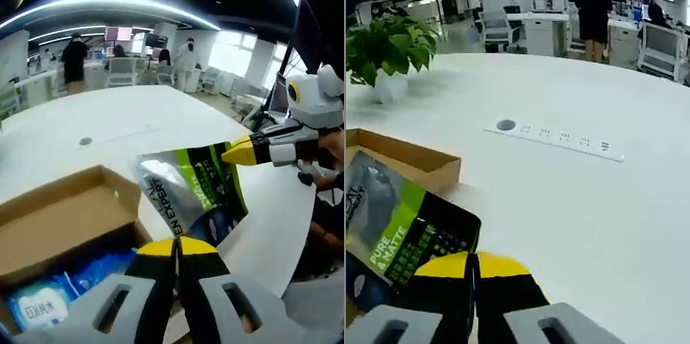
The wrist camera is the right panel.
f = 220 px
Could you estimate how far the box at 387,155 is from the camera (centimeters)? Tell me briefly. The box at 387,155 has a depth from the camera of 37.6 centimeters.
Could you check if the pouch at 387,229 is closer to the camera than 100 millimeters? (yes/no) no
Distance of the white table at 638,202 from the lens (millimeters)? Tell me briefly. From the lens, the white table at 638,202 is about 308 millimeters away.
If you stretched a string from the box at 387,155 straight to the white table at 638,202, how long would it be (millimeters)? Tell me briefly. From the box at 387,155 to the white table at 638,202 it is 459 millimeters.
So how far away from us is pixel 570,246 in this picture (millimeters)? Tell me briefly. Seen from the camera, pixel 570,246 lies at a depth of 266 millimeters.
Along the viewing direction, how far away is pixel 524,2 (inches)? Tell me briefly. From where the picture was taken, pixel 524,2 is about 164.0 inches away.
